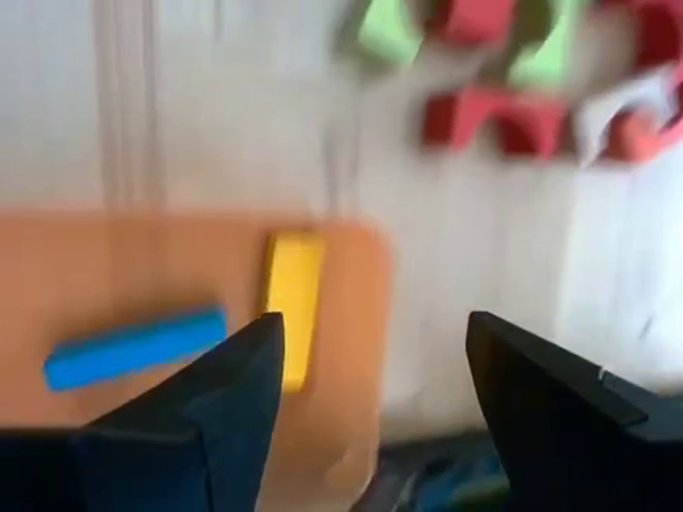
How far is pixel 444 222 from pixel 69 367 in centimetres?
19.8

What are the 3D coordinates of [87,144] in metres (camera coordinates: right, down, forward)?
(-0.110, -0.049, 0.199)

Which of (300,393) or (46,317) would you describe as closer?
(46,317)

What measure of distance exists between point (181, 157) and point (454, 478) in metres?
0.23

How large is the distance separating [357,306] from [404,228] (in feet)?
0.16

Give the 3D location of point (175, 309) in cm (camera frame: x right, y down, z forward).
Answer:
(-8.1, 2.6, 22.5)

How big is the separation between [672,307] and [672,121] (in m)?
0.14

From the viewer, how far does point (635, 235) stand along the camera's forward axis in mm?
305

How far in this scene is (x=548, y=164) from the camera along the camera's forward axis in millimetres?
272

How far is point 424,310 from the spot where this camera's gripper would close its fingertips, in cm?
16.4

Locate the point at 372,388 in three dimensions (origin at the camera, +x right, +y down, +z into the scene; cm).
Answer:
(1.8, 7.7, 26.8)

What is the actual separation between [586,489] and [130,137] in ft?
0.68

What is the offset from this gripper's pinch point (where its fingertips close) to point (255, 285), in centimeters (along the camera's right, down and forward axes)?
(-5.4, -0.4, 12.5)

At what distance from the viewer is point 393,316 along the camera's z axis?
0.863 ft

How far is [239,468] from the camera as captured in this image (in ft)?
0.24

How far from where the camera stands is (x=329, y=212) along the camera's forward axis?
9.39 inches

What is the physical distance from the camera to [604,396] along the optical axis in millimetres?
66

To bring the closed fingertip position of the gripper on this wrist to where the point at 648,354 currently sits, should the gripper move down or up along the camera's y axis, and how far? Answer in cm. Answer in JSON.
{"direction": "down", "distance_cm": 5.3}

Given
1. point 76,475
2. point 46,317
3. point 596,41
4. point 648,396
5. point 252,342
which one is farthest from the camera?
point 596,41

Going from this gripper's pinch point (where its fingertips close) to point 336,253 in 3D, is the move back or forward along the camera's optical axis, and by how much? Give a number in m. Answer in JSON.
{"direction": "forward", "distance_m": 0.135}

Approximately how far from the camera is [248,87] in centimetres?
21.4

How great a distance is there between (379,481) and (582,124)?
0.709 feet

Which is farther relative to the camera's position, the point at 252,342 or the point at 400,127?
the point at 400,127

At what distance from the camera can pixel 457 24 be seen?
20.7 centimetres

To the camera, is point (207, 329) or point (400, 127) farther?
point (400, 127)

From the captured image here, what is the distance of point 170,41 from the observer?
0.20 m

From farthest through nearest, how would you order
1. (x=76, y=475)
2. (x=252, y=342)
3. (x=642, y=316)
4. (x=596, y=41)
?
1. (x=642, y=316)
2. (x=596, y=41)
3. (x=252, y=342)
4. (x=76, y=475)
